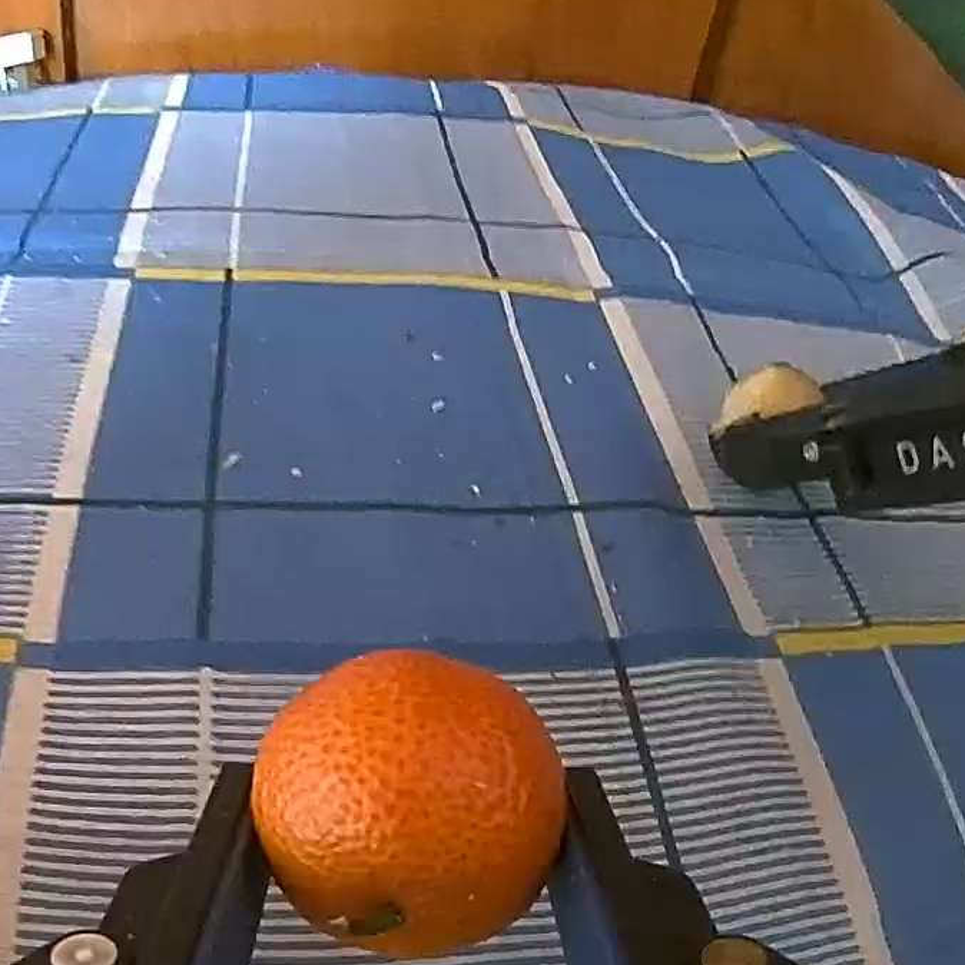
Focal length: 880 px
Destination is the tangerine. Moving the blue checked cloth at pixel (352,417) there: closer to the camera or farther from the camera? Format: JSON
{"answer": "closer"}

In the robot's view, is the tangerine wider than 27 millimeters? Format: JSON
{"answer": true}

